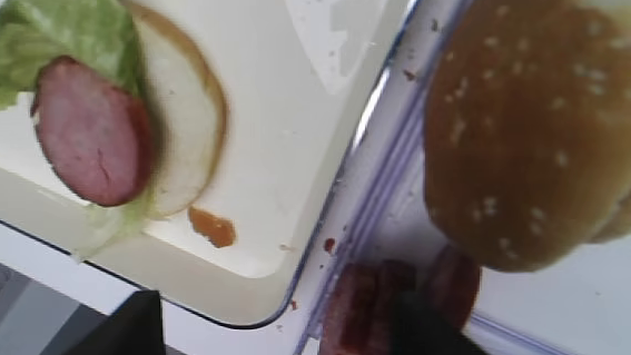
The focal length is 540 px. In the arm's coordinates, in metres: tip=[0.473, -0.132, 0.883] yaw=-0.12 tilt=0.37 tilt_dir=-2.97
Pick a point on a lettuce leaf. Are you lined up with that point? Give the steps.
Lettuce leaf: pixel (72, 17)
Where the gripper would land: (375, 146)
Gap right in the picture ≈ -0.101 m
Gap up in the picture ≈ 0.047 m
Picture right, in the arm's axes = (cos(yaw), sin(yaw)) = (cos(-0.12), sin(-0.12)) = (0.993, -0.120)
Picture up, in the arm's axes = (-sin(yaw), cos(yaw)) = (0.120, 0.993)
Move = gap right × picture right + gap up × picture up = -0.101 × (0.993, -0.120) + 0.047 × (0.120, 0.993) = (-0.095, 0.059) m
Target = tip + move = (0.473, -0.132) + (-0.095, 0.059) = (0.378, -0.073) m
Length of the move = √((-0.095)² + 0.059²) = 0.112 m
Lined up (within 0.02 m)? 0.112 ≥ 0.02, so no
